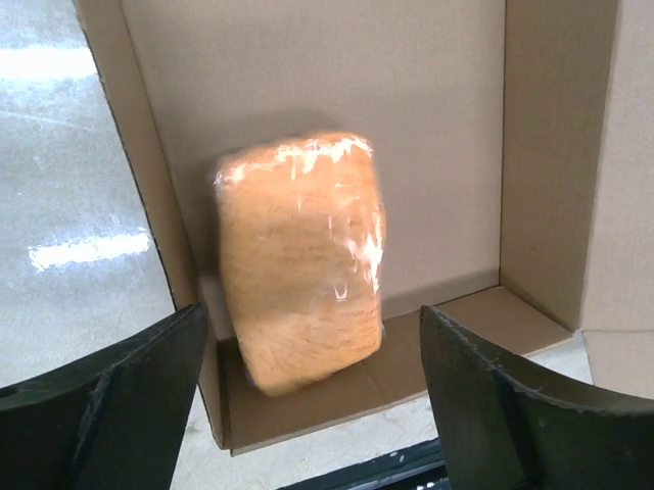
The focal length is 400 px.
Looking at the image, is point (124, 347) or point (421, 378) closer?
point (124, 347)

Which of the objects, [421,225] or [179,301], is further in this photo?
[421,225]

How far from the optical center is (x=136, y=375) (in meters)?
0.09

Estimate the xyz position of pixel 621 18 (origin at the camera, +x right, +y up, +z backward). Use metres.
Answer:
(0.113, 0.090, -0.155)

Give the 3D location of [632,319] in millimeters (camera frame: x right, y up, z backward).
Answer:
(195, -46, -258)

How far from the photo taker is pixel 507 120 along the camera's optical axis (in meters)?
0.22

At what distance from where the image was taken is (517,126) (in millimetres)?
215

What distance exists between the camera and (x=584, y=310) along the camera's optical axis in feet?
0.68

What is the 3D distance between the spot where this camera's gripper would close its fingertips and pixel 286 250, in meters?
0.03

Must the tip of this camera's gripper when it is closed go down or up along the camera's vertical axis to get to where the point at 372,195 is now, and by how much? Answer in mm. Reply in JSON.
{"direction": "up", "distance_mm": 47}

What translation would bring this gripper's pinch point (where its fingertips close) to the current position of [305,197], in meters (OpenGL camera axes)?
(-0.004, 0.046, -0.018)

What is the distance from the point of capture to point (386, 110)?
20.0 centimetres

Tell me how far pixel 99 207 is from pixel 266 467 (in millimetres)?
188

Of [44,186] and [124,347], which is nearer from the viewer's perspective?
[124,347]

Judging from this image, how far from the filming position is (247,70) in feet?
0.58

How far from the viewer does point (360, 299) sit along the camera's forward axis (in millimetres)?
186

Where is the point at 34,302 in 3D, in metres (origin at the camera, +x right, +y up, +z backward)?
(-0.139, -0.025, -0.183)

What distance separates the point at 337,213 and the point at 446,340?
0.251 feet

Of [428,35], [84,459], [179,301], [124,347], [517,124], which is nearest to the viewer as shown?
[84,459]

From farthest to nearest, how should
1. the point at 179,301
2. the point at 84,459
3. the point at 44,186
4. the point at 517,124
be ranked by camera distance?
the point at 517,124 → the point at 44,186 → the point at 179,301 → the point at 84,459

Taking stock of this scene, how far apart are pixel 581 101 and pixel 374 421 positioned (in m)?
0.22

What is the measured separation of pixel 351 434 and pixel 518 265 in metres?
0.15

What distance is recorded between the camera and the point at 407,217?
0.729 feet

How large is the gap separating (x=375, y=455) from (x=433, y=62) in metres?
0.25

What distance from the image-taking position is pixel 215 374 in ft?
0.63

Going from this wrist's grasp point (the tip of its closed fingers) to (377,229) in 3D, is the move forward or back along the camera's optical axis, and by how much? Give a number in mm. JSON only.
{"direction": "forward", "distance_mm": 30}
